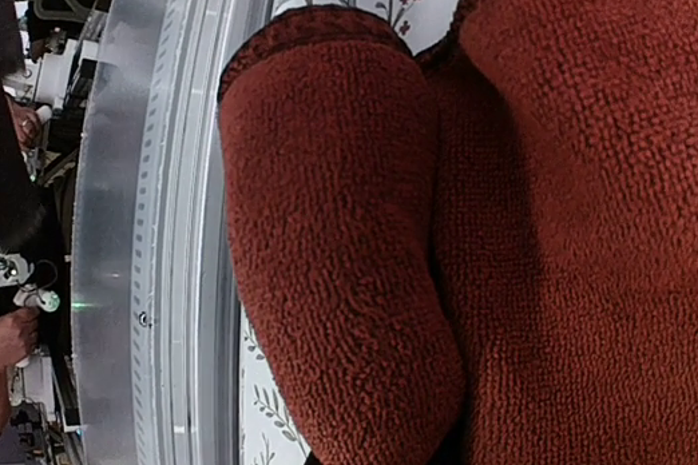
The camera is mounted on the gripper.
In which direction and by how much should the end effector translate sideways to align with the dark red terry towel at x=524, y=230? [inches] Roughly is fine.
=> right 1
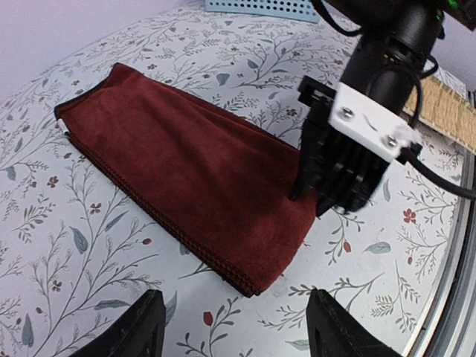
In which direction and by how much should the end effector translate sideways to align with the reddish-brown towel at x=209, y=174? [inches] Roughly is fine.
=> left 1
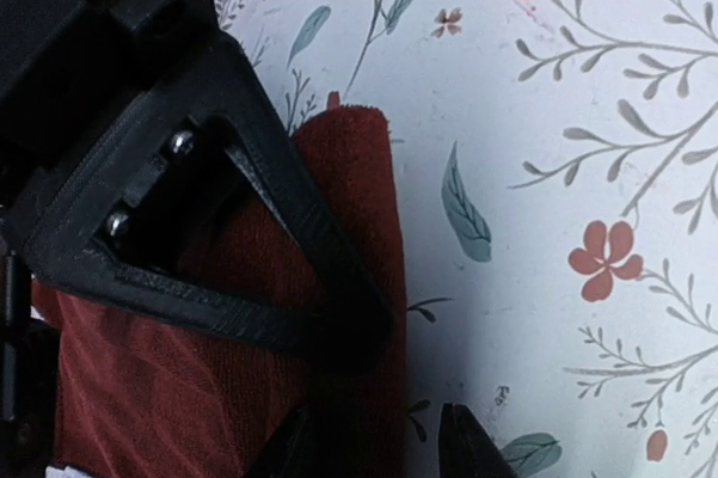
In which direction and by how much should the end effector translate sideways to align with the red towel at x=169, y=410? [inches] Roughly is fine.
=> left 3
